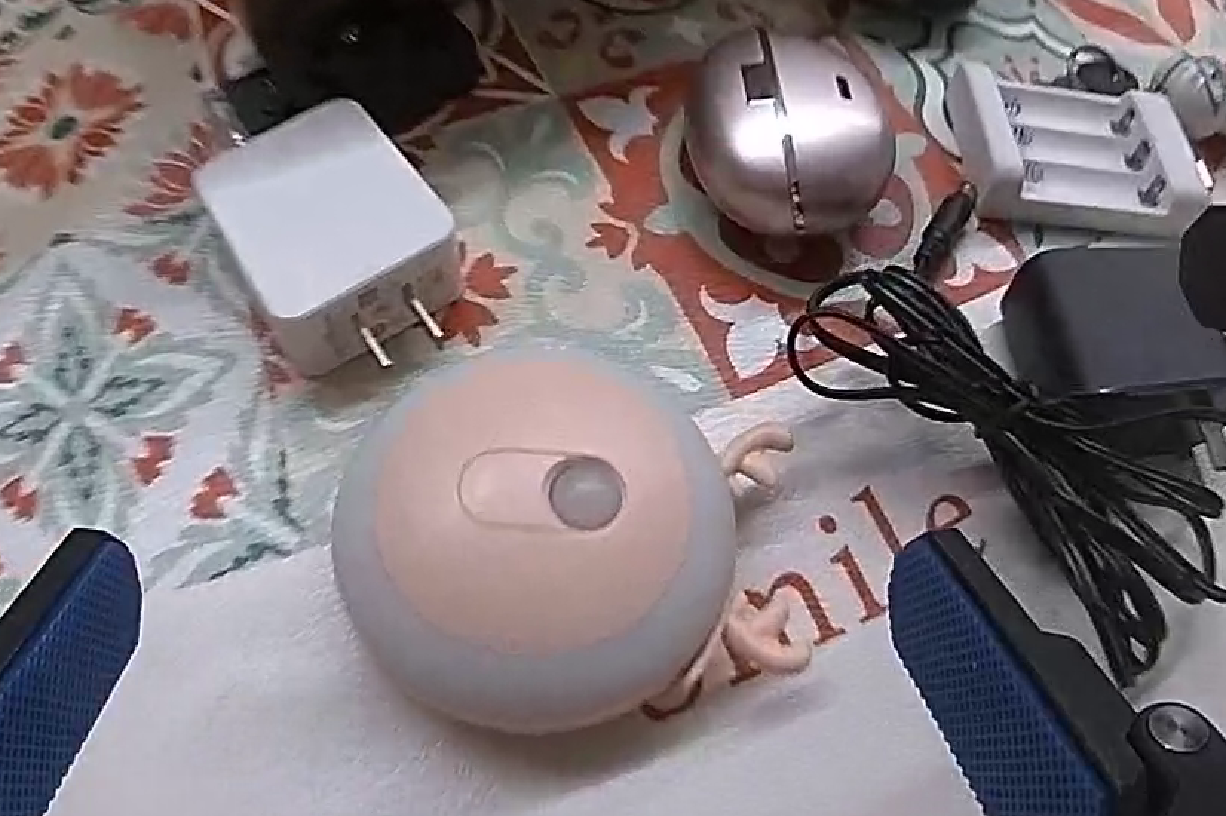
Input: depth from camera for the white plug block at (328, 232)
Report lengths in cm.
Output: Roughly 19 centimeters from the viewpoint.
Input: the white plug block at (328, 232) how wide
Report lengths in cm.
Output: Looks like 5 centimeters.
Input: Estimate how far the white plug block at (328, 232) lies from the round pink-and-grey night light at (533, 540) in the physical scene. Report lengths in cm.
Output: The distance is about 8 centimeters.
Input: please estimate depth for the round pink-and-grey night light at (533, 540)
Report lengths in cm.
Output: About 14 centimeters from the camera.
